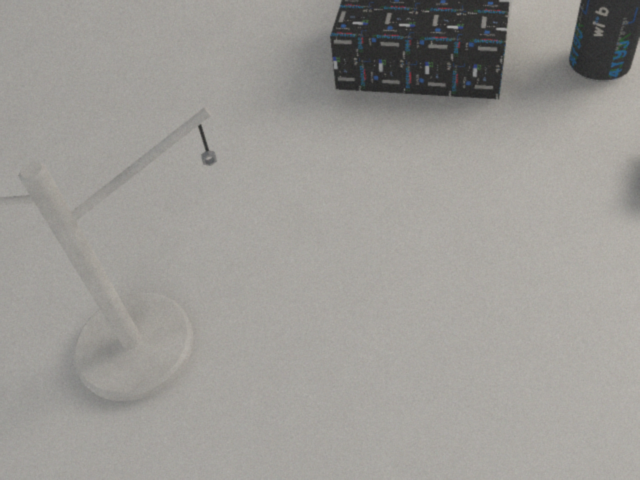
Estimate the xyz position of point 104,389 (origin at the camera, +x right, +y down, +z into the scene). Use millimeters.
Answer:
(-178, 124, 606)

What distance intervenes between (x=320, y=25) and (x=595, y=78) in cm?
33.3

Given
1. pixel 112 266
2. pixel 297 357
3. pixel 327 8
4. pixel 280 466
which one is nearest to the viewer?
pixel 280 466

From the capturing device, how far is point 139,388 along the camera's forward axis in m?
0.604

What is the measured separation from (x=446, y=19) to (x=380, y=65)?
83 mm

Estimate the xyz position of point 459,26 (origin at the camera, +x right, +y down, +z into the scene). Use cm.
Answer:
(14.5, -22.2, 76.1)

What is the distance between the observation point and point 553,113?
30.46 inches

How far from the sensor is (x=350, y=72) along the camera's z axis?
80.7 cm

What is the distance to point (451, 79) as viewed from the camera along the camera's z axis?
0.786 m

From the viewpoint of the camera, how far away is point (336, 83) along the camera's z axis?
0.824 meters

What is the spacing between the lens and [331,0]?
940mm

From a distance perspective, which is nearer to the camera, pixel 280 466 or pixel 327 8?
pixel 280 466

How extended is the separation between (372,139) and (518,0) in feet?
0.964

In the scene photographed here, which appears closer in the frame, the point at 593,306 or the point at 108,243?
the point at 593,306

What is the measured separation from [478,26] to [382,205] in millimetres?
217

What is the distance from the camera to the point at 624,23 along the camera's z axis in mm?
733

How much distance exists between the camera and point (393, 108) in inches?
31.61

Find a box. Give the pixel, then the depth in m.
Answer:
(421, 46), 0.761 m
